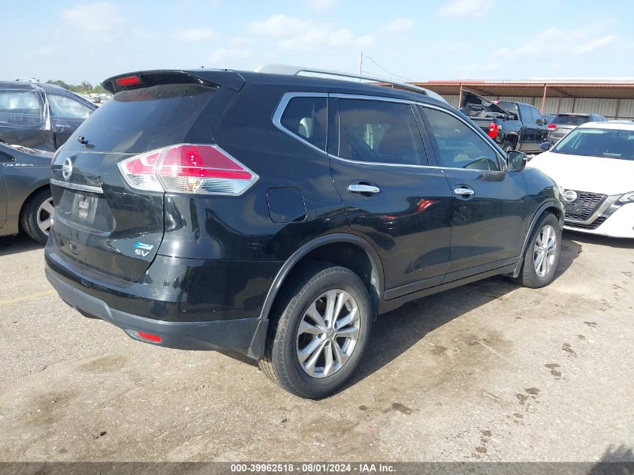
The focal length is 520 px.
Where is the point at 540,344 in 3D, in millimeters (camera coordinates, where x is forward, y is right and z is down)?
(3949, 1711, 817)

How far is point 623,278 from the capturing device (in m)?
5.62

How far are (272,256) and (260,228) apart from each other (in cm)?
17

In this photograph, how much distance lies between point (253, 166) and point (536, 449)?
2089 millimetres

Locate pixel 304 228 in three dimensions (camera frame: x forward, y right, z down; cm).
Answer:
(278, -7, -5)

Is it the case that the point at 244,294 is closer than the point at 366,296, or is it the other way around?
the point at 244,294

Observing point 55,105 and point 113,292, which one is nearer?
point 113,292

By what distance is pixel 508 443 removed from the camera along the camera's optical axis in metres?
2.74

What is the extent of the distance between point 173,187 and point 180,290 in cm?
50

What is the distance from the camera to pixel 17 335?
12.4 ft

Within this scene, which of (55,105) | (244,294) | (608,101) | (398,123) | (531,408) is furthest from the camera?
(608,101)

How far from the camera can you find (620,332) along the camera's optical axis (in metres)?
4.20

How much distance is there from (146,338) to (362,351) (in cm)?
135

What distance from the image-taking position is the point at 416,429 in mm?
2838

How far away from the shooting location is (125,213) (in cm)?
264

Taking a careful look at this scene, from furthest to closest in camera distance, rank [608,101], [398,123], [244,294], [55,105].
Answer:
[608,101]
[55,105]
[398,123]
[244,294]

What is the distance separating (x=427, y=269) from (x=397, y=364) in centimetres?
70

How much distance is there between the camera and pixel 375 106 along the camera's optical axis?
3498 mm

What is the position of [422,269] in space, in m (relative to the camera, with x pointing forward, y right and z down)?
(3.66, 0.75, 0.22)

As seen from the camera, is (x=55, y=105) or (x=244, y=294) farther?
(x=55, y=105)

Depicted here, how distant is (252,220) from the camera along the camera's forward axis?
8.43 feet

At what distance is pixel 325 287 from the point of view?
295 centimetres

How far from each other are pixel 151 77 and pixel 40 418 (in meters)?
2.00
